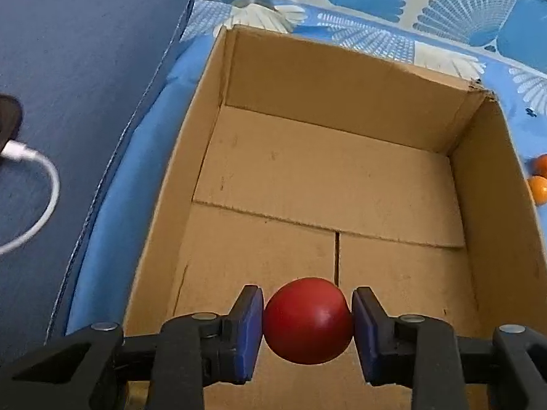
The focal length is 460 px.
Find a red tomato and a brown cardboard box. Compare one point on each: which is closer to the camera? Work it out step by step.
Red tomato: at (307, 317), depth ~ 13.5 cm
Brown cardboard box: at (347, 167), depth ~ 46.8 cm
Depths: 13.5 < 46.8
Closer to the camera: red tomato
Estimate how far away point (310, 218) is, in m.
0.418
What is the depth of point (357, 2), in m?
0.667
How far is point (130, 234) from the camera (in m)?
0.378
